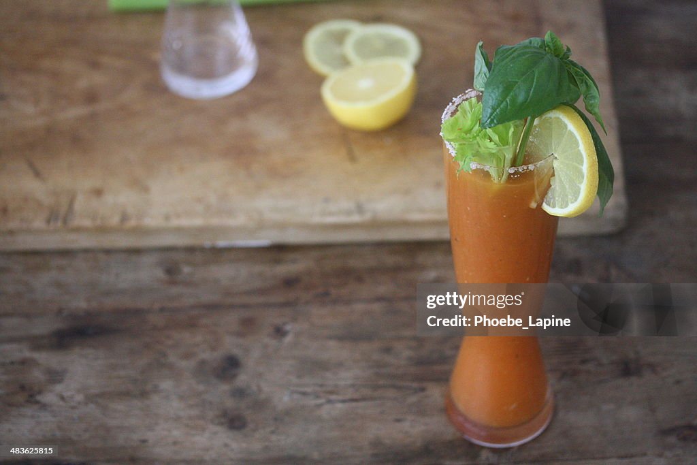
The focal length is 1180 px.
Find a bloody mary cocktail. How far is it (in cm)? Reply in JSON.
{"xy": [516, 214], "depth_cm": 65.3}
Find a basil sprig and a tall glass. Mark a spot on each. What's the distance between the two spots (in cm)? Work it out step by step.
Basil sprig: at (540, 92), depth: about 57.4 cm
Tall glass: at (499, 256), depth: about 67.8 cm
Difference in the image plane: about 8.2 cm
Depth difference = 67.8 - 57.4 = 10.4 cm
Total distance = sqrt(difference in the image plane^2 + depth difference^2) = sqrt(8.2^2 + 10.4^2) = 13.2 cm
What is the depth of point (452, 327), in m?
0.837
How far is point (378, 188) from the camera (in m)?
0.898
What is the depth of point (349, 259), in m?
0.886
